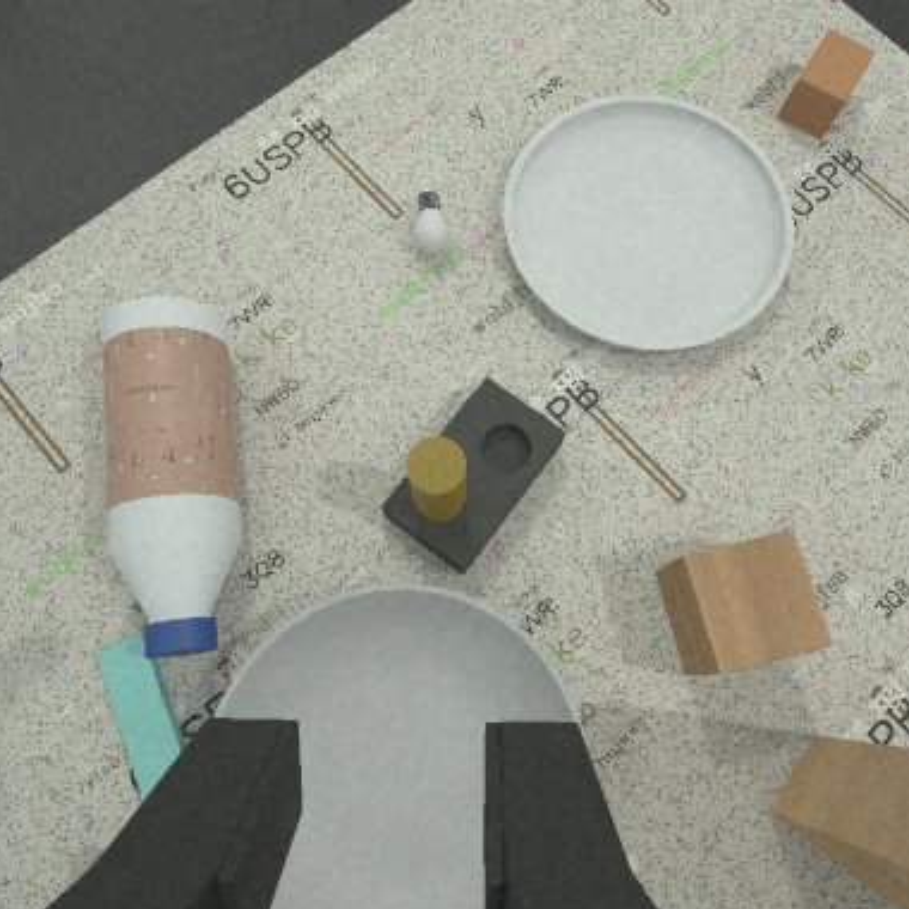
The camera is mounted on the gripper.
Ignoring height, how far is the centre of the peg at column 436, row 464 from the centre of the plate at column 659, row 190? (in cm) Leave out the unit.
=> 19.7
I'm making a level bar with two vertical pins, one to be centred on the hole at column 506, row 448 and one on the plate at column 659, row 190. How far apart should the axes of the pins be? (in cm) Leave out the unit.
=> 15.9
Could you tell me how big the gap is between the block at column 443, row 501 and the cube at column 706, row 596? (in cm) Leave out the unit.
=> 7.5
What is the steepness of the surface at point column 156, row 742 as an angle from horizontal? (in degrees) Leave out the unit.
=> 0
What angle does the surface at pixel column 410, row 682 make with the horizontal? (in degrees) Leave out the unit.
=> 1
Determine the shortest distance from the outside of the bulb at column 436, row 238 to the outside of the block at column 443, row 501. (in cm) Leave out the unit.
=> 8.1
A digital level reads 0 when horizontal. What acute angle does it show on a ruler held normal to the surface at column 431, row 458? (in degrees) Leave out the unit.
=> 90
